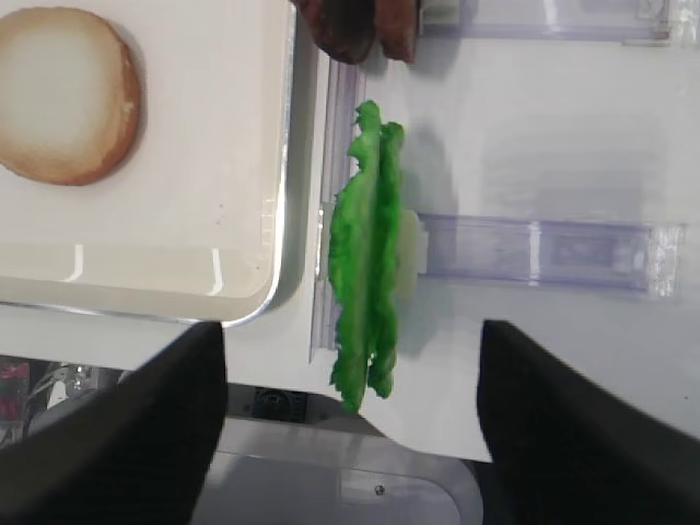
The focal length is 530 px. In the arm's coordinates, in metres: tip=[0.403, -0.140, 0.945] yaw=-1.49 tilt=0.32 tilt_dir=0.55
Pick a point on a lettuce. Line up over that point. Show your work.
Lettuce: pixel (371, 264)
Spot straight below the gripper: (377, 303)
Offset right in the image ≈ -0.003 m
Offset up in the image ≈ 0.013 m
Image right, in the arm's axes = (cos(yaw), sin(yaw)) = (cos(-1.49), sin(-1.49)) = (0.081, -0.997)
Image up, in the arm's axes = (-sin(yaw), cos(yaw)) = (0.997, 0.081)
Move = offset right × image right + offset up × image up = -0.003 × (0.081, -0.997) + 0.013 × (0.997, 0.081) = (0.013, 0.004) m
New position = tip + move = (0.403, -0.140) + (0.013, 0.004) = (0.416, -0.136) m
Distance to move = √(0.013² + 0.004²) = 0.014 m
Lined up to begin with (within 0.02 m)? 0.014 < 0.02, so yes
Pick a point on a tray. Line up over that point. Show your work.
Tray: pixel (235, 296)
Spot straight below the gripper: (377, 303)
Offset right in the image ≈ -0.090 m
Offset up in the image ≈ -0.021 m
Image right, in the arm's axes = (cos(yaw), sin(yaw)) = (cos(-1.49), sin(-1.49)) = (0.081, -0.997)
Image up, in the arm's axes = (-sin(yaw), cos(yaw)) = (0.997, 0.081)
Move = offset right × image right + offset up × image up = -0.090 × (0.081, -0.997) + (-0.021) × (0.997, 0.081) = (-0.028, 0.088) m
New position = tip + move = (0.403, -0.140) + (-0.028, 0.088) = (0.375, -0.052) m
Distance to move = √((-0.028)² + 0.088²) = 0.092 m
Lined up to begin with (within 0.02 m)? 0.092 ≥ 0.02, so no
